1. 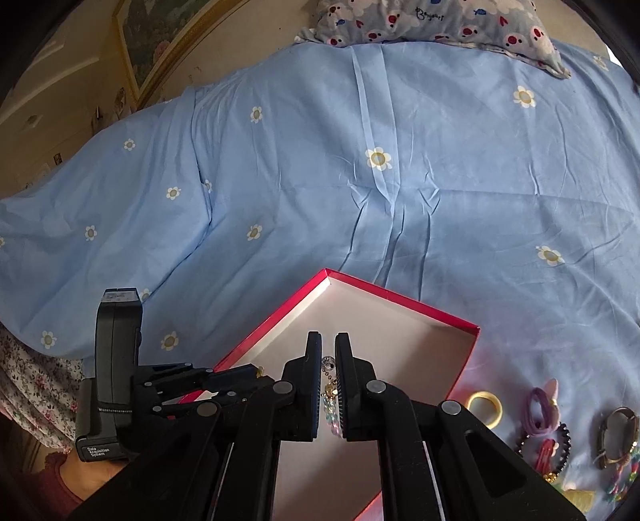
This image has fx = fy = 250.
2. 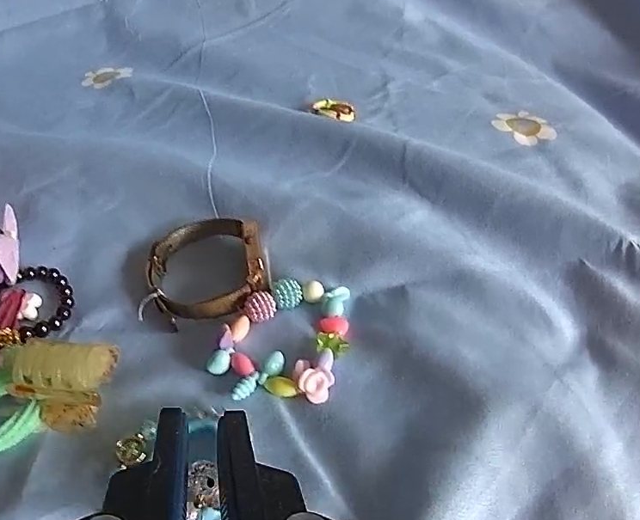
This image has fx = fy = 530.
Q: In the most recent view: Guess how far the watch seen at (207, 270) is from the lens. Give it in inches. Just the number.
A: 10
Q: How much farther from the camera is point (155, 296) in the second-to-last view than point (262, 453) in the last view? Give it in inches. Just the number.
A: 14
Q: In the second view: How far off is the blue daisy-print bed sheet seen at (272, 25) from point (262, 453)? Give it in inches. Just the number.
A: 15
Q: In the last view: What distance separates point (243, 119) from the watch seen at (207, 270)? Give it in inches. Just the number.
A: 5
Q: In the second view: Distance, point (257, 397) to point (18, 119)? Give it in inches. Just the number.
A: 13
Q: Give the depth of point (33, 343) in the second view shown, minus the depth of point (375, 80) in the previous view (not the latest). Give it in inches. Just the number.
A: -6
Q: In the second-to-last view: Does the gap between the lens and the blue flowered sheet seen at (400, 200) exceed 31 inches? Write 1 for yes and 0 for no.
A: 0
